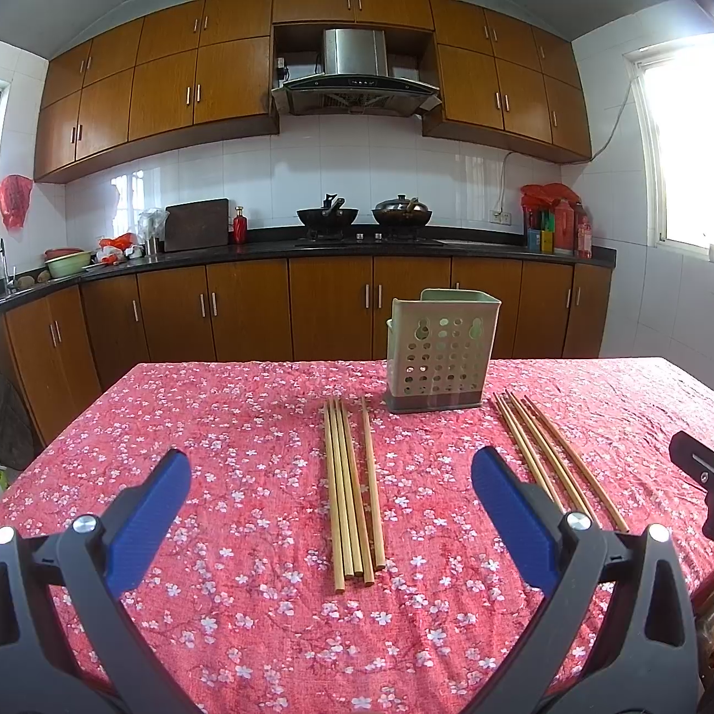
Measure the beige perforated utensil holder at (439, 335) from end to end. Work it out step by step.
Real size ≈ 15.1 cm
Edge pixels: (441, 409), (444, 289)
Apparent size = sqrt((444 - 441)^2 + (409 - 289)^2) = 120 px
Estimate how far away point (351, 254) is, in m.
1.417
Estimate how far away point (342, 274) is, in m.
1.446
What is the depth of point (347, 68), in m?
1.277
